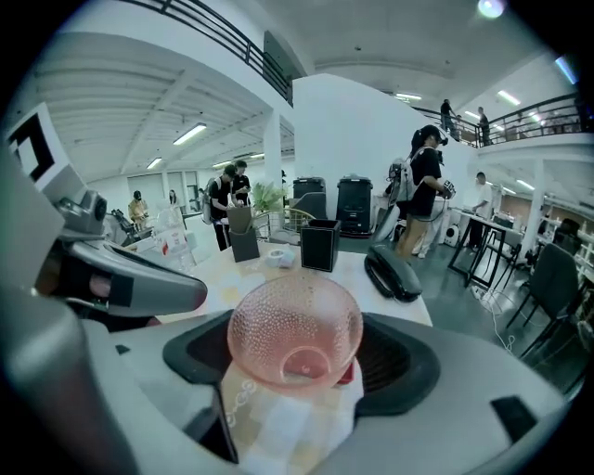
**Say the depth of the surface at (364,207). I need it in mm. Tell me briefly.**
From the lens, the surface at (364,207) is about 2176 millimeters away.

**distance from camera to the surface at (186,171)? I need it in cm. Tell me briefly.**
In this image, the depth of the surface at (186,171) is roughly 410.8 centimeters.

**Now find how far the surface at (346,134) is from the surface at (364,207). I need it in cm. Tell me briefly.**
Measured in 3D, the distance from the surface at (364,207) to the surface at (346,134) is 159.0 centimeters.

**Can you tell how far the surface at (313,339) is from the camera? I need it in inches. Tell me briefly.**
The distance between the lens and the surface at (313,339) is 3.2 inches.

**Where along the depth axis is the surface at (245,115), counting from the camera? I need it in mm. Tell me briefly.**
The depth of the surface at (245,115) is 2234 millimeters.

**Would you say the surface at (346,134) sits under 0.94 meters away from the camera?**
no

